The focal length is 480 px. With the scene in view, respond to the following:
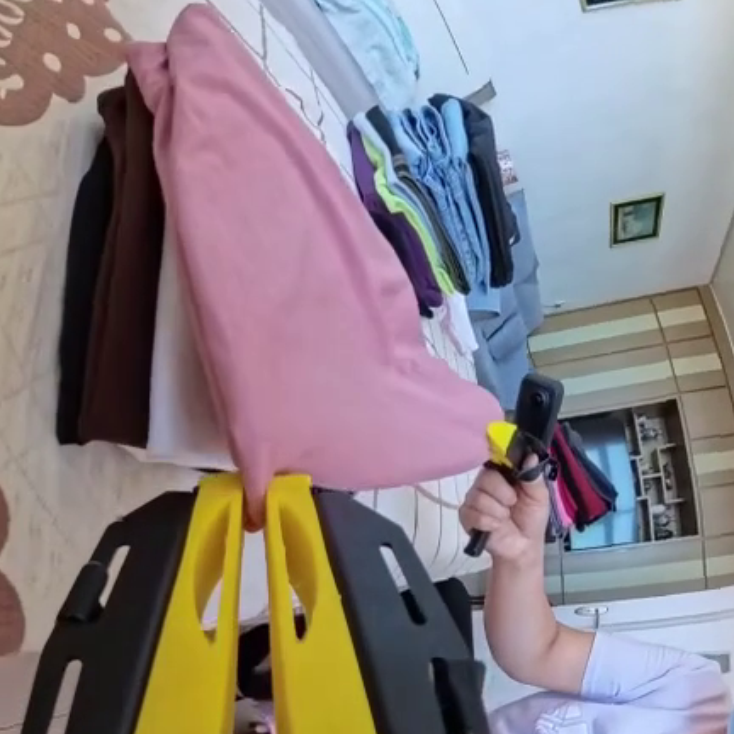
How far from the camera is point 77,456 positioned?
0.636ft

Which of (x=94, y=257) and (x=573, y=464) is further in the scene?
(x=573, y=464)

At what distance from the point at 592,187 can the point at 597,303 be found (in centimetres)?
153.9

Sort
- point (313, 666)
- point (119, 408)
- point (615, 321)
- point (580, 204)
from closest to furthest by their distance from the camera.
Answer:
point (313, 666), point (119, 408), point (580, 204), point (615, 321)

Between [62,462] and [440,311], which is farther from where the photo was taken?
[440,311]

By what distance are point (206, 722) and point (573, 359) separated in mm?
4761

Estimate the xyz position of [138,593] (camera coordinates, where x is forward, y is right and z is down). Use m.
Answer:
(0.071, -0.040, 0.040)

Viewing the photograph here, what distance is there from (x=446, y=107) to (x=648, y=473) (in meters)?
4.125

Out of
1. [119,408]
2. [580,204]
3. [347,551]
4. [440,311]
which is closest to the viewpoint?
[347,551]

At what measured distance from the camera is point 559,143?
2715 mm

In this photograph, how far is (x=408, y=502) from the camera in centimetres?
72.3

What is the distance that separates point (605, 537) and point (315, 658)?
4672mm

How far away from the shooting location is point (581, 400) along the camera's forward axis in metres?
4.264

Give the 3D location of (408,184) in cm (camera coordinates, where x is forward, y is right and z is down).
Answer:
(86.6, 8.5, -33.0)

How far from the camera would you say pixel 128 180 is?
20.3 centimetres

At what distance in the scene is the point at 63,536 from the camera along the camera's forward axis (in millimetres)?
176

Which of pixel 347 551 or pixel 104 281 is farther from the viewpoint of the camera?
pixel 104 281

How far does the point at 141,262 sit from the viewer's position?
0.651ft

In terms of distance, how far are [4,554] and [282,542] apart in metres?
0.140

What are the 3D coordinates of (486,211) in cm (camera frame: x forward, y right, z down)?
(91.2, 23.4, -29.7)

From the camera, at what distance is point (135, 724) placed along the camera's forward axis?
0.049 m

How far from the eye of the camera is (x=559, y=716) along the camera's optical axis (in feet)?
1.849

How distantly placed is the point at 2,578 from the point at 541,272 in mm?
4140
